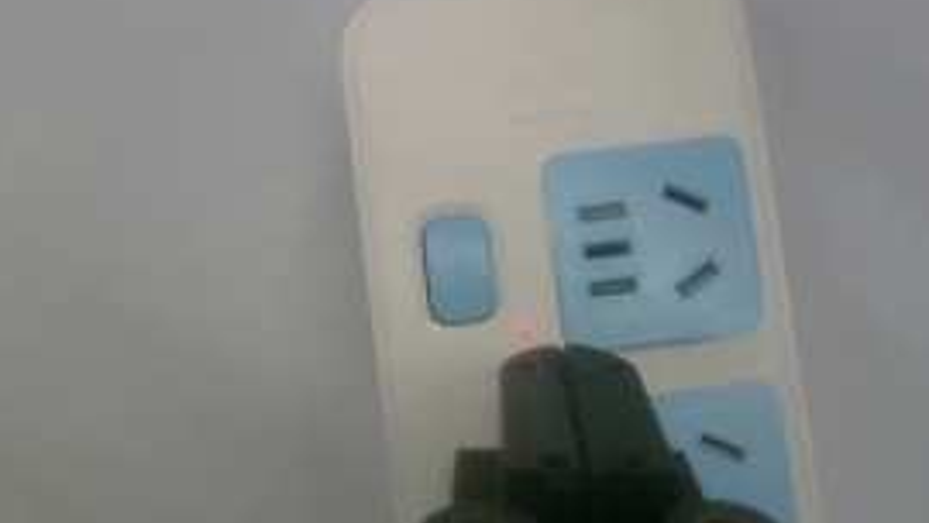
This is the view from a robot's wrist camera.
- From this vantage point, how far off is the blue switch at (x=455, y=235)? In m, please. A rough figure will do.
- 0.13 metres.
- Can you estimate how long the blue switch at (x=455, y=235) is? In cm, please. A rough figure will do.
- 2 centimetres.
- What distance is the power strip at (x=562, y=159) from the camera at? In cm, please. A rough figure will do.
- 13 centimetres.
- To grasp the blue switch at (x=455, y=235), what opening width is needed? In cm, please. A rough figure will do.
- 1 centimetre.
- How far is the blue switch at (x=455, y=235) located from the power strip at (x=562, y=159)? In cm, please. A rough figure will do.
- 2 centimetres.
